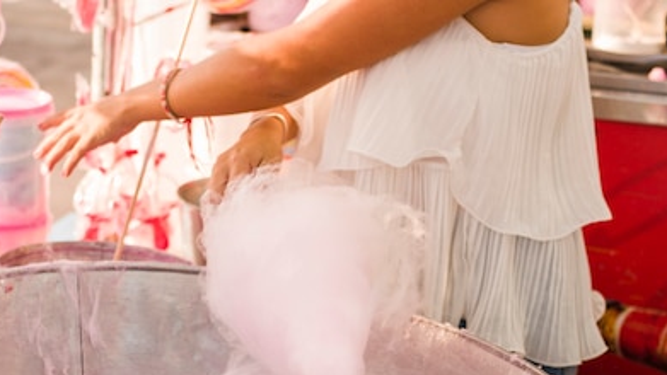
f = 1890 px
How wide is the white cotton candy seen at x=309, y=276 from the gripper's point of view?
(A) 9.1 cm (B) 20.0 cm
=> B
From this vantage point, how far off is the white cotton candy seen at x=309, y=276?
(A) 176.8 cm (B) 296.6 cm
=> A
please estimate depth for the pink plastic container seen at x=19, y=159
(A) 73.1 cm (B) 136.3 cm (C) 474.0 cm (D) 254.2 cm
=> D
